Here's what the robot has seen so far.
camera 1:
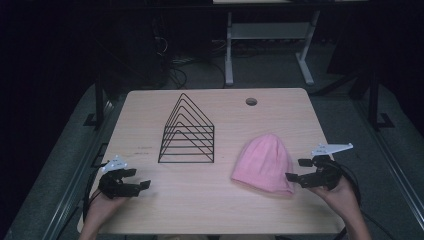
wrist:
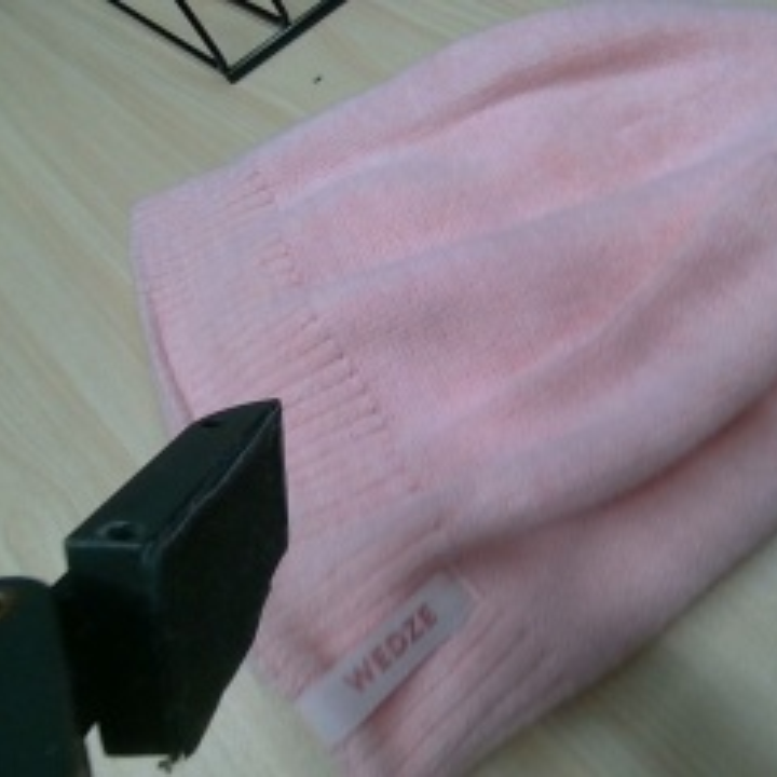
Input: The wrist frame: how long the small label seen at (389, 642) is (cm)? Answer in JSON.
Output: {"value_cm": 3.6}
